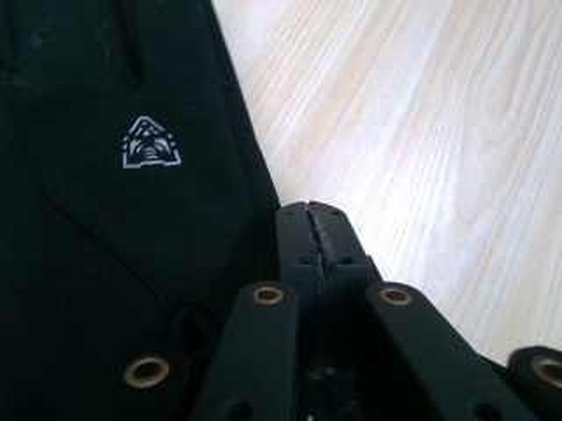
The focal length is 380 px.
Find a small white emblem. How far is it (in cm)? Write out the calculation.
Location: (151, 144)
Edge pixels: (123, 142), (174, 142)
Apparent span = 174 - 123 = 51 px
True span: about 1.3 cm
Distance = focal length * true span / apparent span = 380 * 1.3 / 51 = 9.7 cm
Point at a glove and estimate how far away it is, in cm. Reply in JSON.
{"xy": [60, 220], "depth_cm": 9.2}
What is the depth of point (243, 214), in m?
0.102
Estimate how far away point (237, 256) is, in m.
0.098
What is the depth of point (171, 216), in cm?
9.7
